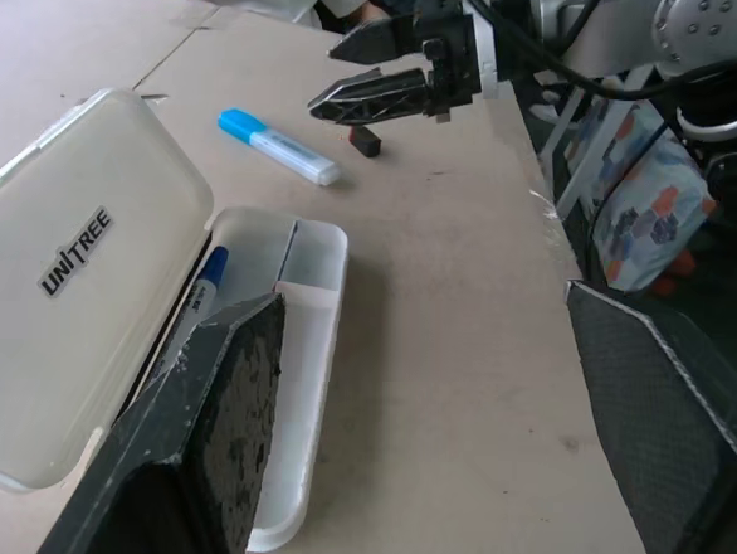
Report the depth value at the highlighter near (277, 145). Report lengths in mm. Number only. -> 374
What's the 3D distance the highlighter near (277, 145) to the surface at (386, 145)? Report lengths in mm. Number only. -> 100
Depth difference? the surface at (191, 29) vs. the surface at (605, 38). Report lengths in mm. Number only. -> 256
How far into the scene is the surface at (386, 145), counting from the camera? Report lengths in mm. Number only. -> 427
